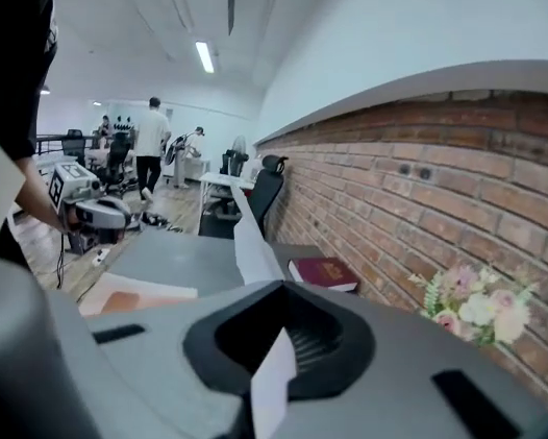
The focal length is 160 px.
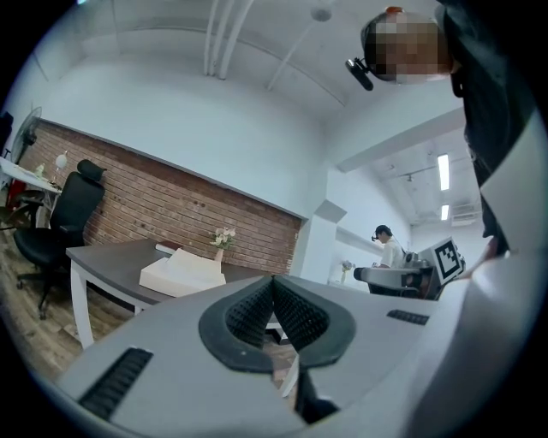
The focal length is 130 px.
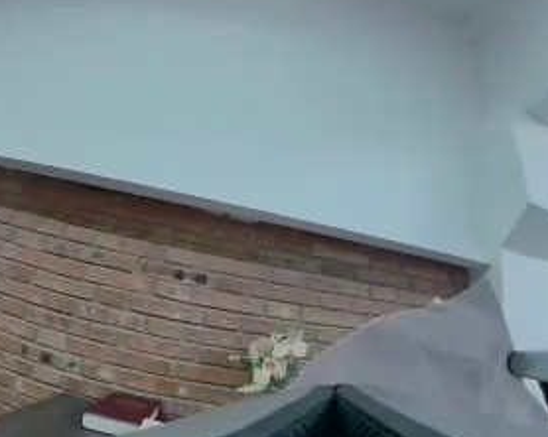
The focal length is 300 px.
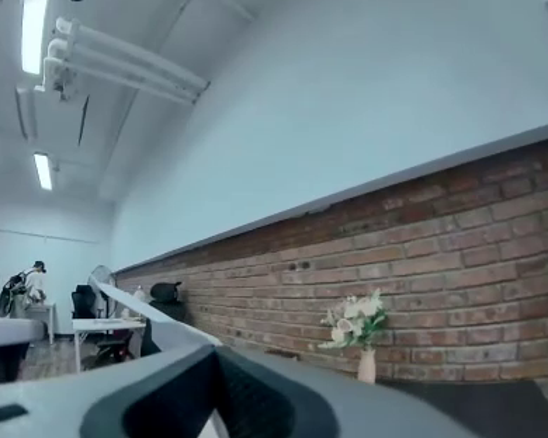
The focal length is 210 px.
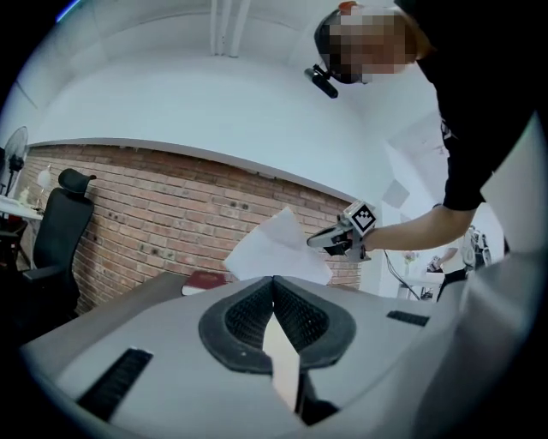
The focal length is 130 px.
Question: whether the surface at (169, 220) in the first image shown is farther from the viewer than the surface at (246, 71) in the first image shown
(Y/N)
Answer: N

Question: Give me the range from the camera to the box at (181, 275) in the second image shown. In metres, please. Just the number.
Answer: 0.45

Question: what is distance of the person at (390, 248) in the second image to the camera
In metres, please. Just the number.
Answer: 1.21

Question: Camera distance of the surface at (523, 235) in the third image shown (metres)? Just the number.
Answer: 0.92

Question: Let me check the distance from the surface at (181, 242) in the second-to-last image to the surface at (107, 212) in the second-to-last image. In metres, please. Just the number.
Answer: 3.99

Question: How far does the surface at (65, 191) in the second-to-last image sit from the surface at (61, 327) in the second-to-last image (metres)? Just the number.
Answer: 3.04

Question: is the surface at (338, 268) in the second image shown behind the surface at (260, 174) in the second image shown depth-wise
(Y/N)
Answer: Y

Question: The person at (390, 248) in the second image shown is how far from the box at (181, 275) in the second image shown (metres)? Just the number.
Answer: 1.94

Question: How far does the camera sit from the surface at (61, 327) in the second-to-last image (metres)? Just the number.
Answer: 2.48

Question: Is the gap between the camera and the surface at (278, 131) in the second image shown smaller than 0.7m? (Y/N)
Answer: N

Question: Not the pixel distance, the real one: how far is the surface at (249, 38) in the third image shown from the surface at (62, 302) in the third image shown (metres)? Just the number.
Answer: 1.23

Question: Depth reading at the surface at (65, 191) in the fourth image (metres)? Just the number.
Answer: 3.26

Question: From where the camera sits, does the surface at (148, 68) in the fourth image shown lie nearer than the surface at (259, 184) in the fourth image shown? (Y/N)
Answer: N

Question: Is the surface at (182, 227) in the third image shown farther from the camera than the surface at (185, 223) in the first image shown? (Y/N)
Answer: N

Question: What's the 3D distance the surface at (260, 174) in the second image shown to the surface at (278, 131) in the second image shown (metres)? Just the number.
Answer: 0.68

